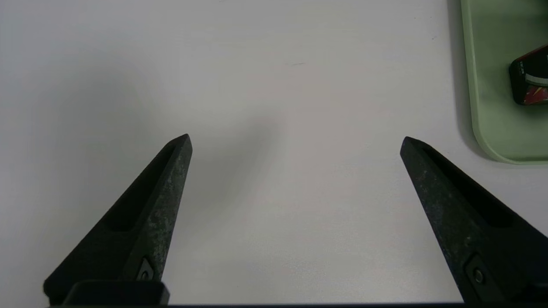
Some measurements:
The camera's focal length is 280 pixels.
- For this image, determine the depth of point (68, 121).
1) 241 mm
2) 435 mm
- 1
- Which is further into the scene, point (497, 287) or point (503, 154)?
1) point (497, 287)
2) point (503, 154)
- 2
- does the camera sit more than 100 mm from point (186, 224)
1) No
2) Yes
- 2
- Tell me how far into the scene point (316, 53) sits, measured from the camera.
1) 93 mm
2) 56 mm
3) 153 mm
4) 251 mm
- 4
